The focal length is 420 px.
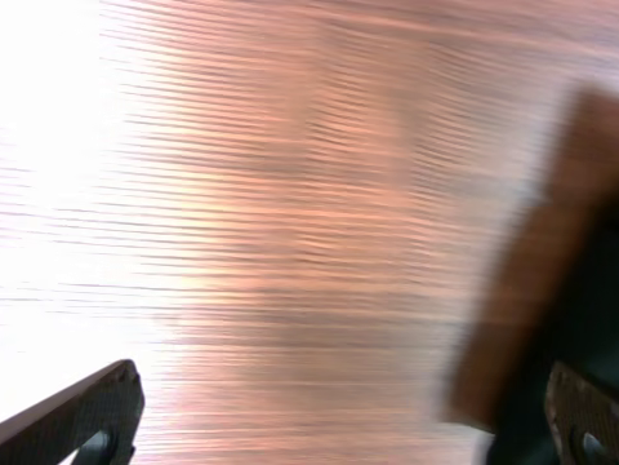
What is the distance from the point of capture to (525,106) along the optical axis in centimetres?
14.3

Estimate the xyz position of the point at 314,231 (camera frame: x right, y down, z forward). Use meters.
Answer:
(0.002, 0.000, 0.151)

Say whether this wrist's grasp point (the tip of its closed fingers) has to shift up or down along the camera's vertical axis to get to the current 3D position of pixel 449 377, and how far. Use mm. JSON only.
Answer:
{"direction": "down", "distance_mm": 29}

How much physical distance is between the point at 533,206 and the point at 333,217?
0.08 m

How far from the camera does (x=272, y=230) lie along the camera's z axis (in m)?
0.15

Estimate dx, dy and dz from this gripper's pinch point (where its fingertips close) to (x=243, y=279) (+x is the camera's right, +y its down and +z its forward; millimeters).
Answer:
(-32, -17, 60)

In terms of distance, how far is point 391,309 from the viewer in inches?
6.44

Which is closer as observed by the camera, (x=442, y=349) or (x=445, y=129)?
(x=445, y=129)

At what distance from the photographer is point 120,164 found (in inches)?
5.48

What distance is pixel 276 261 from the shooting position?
0.504 feet

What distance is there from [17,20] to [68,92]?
0.02m

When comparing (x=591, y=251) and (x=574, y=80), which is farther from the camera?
(x=591, y=251)

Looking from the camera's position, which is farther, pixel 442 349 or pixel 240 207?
pixel 442 349

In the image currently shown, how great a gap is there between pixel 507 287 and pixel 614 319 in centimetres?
4.4

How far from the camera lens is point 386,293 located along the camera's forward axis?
0.528 feet

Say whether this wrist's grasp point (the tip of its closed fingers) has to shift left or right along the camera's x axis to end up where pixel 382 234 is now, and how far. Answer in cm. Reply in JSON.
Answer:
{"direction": "right", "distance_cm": 1.9}

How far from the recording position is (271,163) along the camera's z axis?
0.468 ft

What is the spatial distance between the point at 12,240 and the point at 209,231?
62mm

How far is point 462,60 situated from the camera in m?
0.14

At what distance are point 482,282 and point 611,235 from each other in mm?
56

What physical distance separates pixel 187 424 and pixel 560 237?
6.60 inches

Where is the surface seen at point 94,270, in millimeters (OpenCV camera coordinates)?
(-73, 13, 149)

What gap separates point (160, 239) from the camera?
0.15m

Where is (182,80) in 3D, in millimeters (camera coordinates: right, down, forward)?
(-39, -47, 133)

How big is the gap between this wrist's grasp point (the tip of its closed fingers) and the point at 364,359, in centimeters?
7.8
